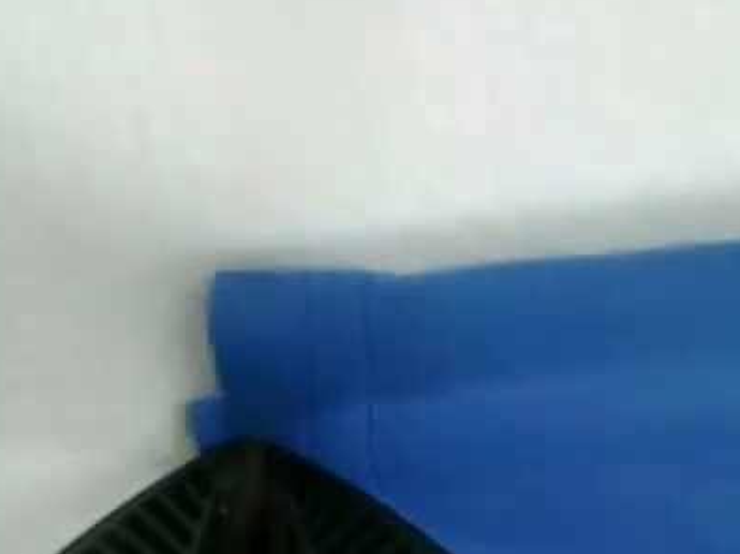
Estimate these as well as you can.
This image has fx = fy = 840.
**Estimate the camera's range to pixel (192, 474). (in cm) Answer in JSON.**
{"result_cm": 11.5}

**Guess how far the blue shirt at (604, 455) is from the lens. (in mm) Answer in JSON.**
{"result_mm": 134}

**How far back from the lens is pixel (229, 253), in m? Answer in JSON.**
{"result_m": 0.109}

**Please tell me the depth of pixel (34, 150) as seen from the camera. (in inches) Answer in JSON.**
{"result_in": 4.1}

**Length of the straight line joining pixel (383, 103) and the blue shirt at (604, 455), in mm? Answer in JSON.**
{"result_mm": 67}

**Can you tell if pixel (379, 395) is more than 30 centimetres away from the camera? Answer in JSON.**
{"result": false}

